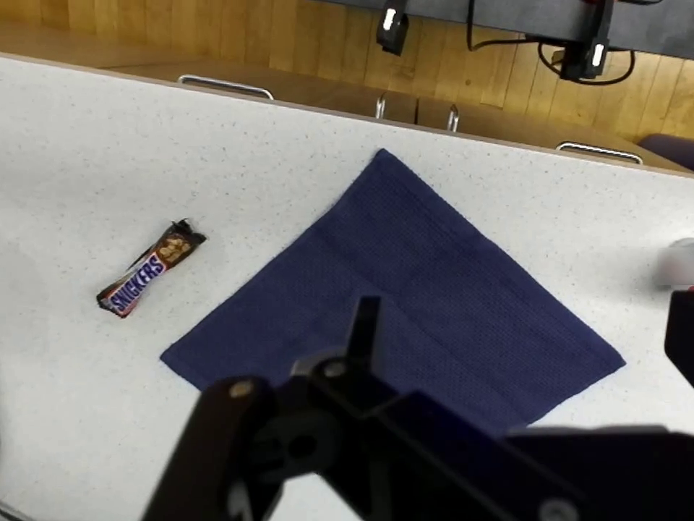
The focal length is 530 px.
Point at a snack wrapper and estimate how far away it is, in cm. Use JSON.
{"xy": [148, 271], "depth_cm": 49.0}
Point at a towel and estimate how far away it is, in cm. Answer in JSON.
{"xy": [400, 275], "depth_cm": 52.4}
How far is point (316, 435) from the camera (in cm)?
11.5
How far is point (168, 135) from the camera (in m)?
0.474
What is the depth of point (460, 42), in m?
1.334
